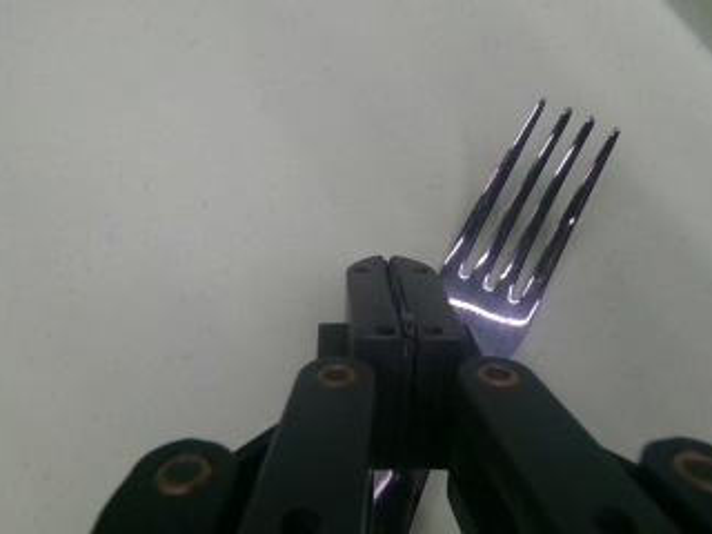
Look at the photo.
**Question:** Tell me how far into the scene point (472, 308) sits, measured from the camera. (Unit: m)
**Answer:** The camera sees point (472, 308) at a depth of 0.105 m.

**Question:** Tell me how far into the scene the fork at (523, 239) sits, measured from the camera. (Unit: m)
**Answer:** The camera sees the fork at (523, 239) at a depth of 0.121 m.

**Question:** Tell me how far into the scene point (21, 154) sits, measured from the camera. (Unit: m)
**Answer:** The camera sees point (21, 154) at a depth of 0.133 m.

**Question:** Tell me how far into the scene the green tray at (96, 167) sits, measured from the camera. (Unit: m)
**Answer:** The camera sees the green tray at (96, 167) at a depth of 0.131 m.

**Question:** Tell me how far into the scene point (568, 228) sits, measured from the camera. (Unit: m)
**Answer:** The camera sees point (568, 228) at a depth of 0.120 m.

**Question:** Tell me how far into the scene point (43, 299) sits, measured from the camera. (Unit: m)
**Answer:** The camera sees point (43, 299) at a depth of 0.126 m.

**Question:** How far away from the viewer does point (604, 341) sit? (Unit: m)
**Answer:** From the viewpoint of this photo, point (604, 341) is 0.116 m away.

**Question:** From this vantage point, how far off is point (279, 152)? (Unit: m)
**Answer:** The picture puts point (279, 152) at a depth of 0.129 m.

